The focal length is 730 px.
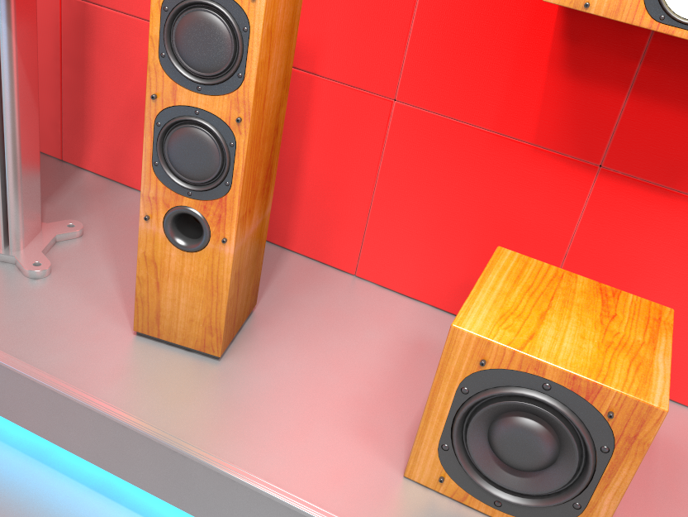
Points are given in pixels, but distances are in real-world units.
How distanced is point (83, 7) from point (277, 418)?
1283 mm

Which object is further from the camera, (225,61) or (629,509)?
(629,509)

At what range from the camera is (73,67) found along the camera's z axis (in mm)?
2107

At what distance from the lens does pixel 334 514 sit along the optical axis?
1.28m

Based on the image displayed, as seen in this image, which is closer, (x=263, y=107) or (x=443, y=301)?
(x=263, y=107)

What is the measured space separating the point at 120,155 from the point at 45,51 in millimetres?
360

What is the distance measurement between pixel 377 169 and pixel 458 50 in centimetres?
36

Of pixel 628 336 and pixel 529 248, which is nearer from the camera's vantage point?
pixel 628 336

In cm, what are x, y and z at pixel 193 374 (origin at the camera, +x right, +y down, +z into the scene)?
(-31, 24, 154)

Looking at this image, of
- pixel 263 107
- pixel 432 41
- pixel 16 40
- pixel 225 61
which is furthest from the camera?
pixel 432 41

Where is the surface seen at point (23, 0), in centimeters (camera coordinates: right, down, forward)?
(-66, -53, 153)

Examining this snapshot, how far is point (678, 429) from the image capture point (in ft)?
5.50

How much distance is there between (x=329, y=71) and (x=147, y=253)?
2.12ft

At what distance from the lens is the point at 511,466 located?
1.28 meters

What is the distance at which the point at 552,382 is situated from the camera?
118 cm

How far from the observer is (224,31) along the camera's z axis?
1248 millimetres

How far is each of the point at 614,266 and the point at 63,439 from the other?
126 cm

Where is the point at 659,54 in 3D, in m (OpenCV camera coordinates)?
(0.64, -0.42, 1.48)

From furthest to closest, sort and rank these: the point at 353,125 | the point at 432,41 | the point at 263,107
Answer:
the point at 353,125, the point at 432,41, the point at 263,107

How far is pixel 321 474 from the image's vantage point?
1362mm

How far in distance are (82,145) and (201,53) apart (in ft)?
3.55

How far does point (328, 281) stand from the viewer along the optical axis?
1.95m

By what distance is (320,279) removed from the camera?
196cm
